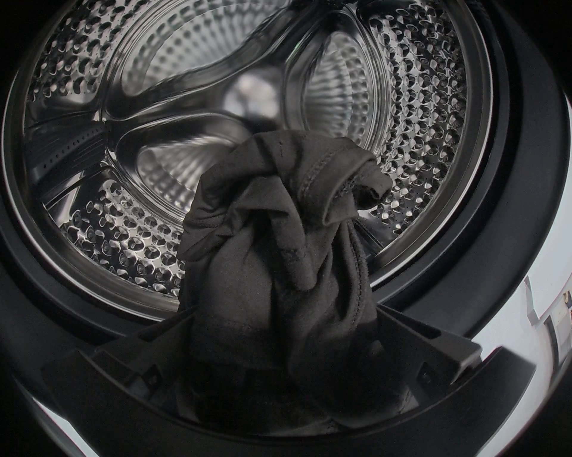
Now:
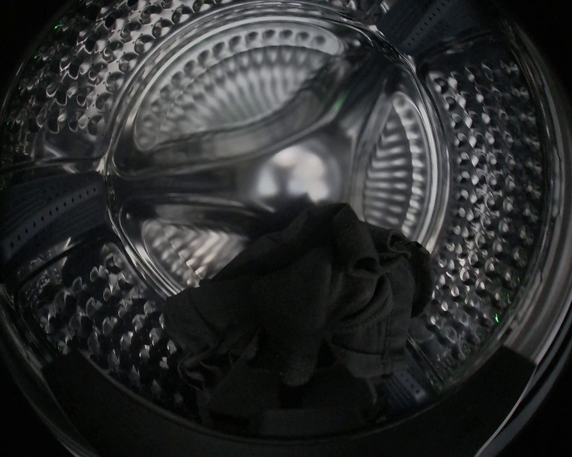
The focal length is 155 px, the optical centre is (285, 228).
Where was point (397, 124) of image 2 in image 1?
[335, 52]
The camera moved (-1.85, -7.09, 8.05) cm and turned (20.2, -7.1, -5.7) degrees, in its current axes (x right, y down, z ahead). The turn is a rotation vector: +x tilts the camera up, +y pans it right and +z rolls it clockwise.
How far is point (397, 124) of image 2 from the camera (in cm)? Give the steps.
Match in image 1: (335, 52)
Lens distortion: too large to triangulate
Depth: about 15.8 cm
